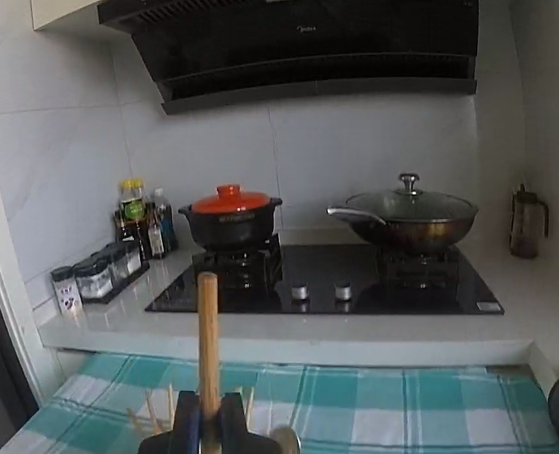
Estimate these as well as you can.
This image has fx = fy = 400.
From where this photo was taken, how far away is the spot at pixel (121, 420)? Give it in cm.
54.3 centimeters
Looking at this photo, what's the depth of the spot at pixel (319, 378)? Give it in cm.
62.8 centimeters
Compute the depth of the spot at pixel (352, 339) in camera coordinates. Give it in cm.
64.8 centimeters
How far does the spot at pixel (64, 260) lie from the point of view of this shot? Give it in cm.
89.3 centimeters
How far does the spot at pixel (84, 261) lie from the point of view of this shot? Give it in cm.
89.5 centimeters
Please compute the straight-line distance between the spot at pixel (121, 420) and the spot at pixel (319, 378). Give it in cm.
33.8 centimeters
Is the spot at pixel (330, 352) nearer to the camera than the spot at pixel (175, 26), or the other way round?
The spot at pixel (330, 352)
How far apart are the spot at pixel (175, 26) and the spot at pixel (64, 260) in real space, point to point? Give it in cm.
67.0 centimeters
